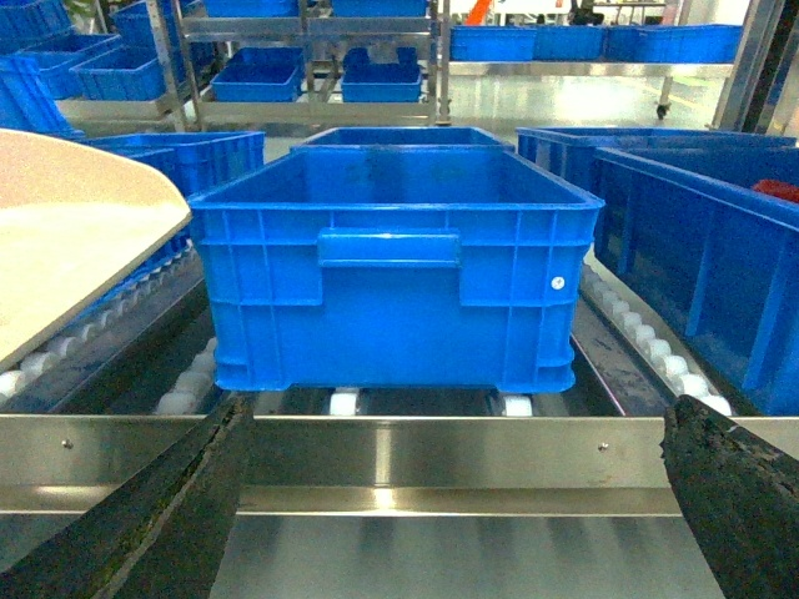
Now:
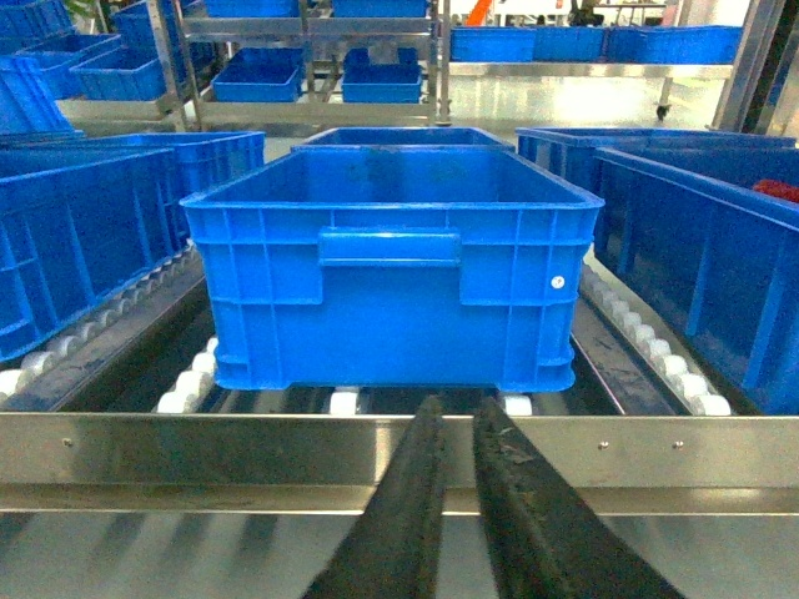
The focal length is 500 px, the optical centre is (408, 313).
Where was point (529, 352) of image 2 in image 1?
[529, 353]
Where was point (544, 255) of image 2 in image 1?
[545, 255]
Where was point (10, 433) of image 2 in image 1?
[9, 435]
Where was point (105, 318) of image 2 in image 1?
[105, 319]
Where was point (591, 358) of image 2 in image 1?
[591, 359]
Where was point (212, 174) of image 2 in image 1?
[212, 174]
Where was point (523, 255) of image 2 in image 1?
[523, 256]
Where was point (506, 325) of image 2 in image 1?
[506, 325]
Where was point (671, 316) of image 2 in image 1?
[671, 316]
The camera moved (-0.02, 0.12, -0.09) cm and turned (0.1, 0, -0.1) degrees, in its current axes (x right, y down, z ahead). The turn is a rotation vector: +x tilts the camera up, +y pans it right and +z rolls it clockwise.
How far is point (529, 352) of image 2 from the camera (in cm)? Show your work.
Same point in image 1: (529, 353)
Lens distortion: small
Without the rotation = (529, 353) rotated by (-0.1, 0, 0.1) degrees = (529, 354)
Disparity in y = 354 - 352 = 2 px, too small to triangulate
Depth by eye ≈ 41.4 cm
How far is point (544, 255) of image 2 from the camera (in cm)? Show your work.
Same point in image 1: (545, 255)
Lens distortion: small
Without the rotation = (545, 255) rotated by (-0.1, 0, 0.1) degrees = (545, 256)
Disparity in x = 545 - 544 = 1 px, too small to triangulate
Depth by eye ≈ 37.8 cm
